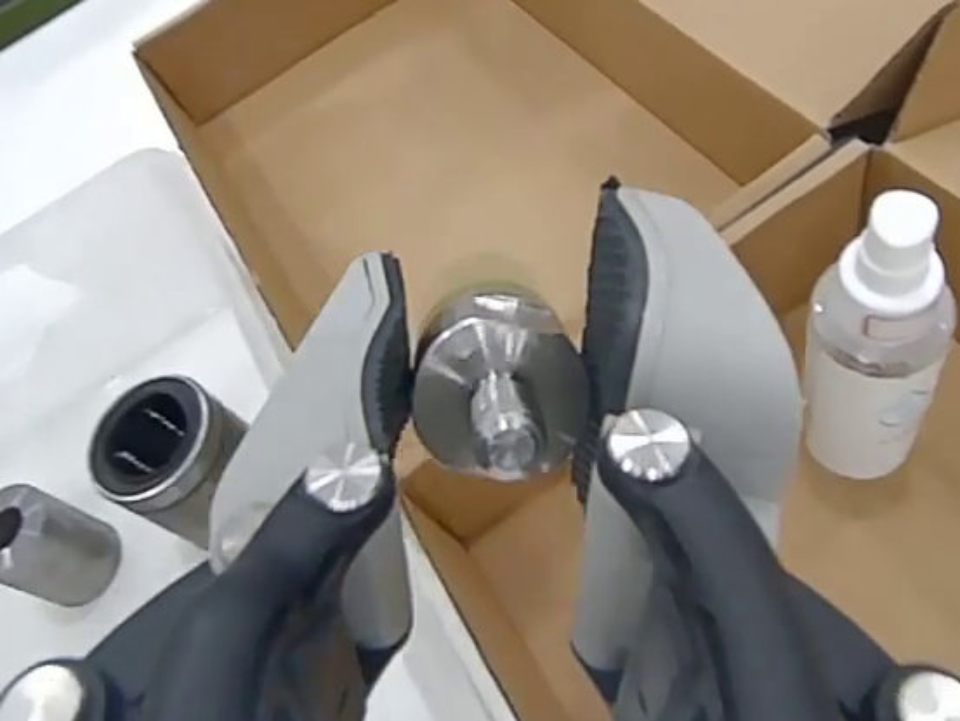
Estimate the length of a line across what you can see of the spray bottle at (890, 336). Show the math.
Real size ≈ 3.9 cm
Opposite edges: (808, 327), (953, 344)
Size in pixels = sqrt((953 - 808)^2 + (344 - 327)^2) = 146 px
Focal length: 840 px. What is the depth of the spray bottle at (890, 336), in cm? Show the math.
Distance = focal length * real size / size in pixels = 840 * 3.9 / 146 = 22.4 cm
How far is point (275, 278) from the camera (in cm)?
39.0
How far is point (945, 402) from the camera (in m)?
0.307
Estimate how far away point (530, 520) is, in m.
0.325
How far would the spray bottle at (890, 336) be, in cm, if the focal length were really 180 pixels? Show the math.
Distance = focal length * real size / size in pixels = 180 * 3.9 / 146 = 4.8 cm
